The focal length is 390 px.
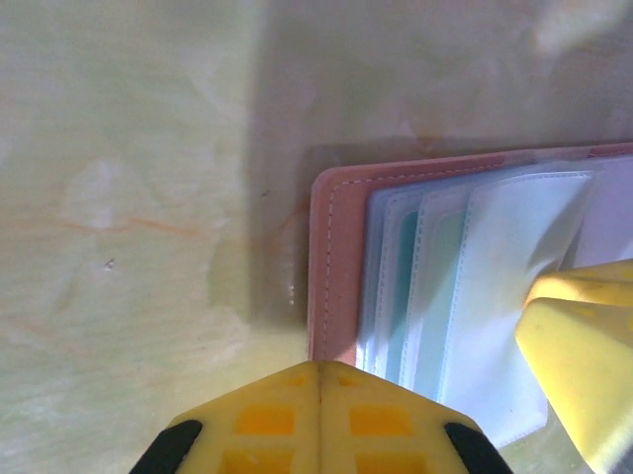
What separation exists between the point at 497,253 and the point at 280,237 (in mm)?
64

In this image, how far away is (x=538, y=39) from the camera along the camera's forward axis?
0.10 m

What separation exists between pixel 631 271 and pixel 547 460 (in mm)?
156

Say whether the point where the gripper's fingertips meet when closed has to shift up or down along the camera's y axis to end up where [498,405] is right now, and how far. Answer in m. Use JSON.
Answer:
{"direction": "down", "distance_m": 0.031}

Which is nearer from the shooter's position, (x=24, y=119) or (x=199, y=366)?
(x=24, y=119)

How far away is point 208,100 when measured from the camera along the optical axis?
0.222ft

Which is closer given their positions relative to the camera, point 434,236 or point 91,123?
point 91,123

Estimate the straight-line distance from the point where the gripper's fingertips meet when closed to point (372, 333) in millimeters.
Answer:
15

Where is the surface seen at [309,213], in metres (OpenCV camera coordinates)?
(-0.002, -0.005, 0.085)

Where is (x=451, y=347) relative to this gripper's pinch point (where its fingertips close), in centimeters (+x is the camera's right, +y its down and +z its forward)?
(3.9, 0.3, 1.8)

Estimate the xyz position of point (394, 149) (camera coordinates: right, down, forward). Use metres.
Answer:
(0.018, -0.021, 0.091)

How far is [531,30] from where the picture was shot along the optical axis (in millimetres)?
101

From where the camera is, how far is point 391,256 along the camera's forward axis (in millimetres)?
93

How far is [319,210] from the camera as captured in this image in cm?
8.5

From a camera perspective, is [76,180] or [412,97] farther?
[412,97]

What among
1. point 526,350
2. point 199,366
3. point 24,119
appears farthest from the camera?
point 526,350

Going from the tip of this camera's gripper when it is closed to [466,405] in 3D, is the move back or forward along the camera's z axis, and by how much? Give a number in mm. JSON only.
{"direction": "forward", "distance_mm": 33}

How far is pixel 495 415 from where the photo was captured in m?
0.14

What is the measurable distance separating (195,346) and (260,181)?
1.48 inches

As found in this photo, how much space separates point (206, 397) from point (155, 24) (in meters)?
0.07

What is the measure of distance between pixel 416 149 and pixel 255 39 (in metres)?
0.05

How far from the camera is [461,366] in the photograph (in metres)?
0.12

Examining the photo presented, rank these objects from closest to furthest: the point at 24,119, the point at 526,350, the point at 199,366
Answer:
the point at 24,119, the point at 199,366, the point at 526,350

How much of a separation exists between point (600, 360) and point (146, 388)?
102 mm

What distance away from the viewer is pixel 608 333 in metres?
0.09

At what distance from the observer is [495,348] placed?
0.12m

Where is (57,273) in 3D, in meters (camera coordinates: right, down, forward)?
(-0.043, 0.006, 0.065)
